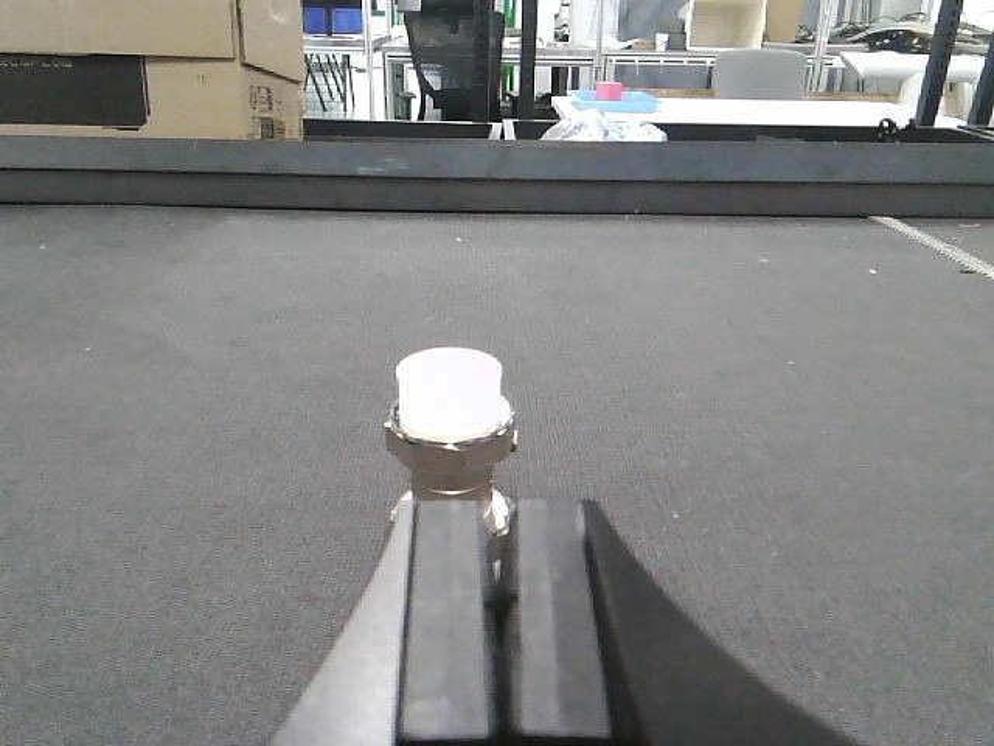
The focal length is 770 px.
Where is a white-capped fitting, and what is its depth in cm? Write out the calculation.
Location: (451, 403)
Opposite edges: (397, 397), (500, 392)
Size in pixels = sqrt((500 - 397)**2 + (397 - 392)**2) = 103 px
Real size ~ 3.7 cm
Distance = focal length * real size / size in pixels = 770 * 3.7 / 103 = 27.7 cm
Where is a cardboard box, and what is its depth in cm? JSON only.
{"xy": [118, 69], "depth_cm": 85.0}
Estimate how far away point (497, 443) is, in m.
0.28
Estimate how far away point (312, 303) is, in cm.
62.1
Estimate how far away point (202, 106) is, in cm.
86.5
